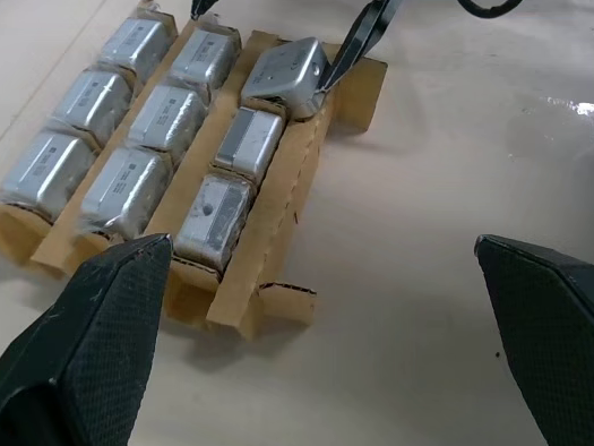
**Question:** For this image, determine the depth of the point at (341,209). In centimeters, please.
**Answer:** Depth: 25.0 cm.

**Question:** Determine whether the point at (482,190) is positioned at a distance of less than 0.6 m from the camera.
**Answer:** yes

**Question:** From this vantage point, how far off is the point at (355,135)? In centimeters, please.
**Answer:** Looks like 27.6 cm.

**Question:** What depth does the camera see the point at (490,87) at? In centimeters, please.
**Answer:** Close to 29.8 cm.

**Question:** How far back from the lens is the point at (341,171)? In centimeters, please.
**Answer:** The camera is 26.3 cm from the point at (341,171).

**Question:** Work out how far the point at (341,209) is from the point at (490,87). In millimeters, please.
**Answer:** Just about 142 mm.

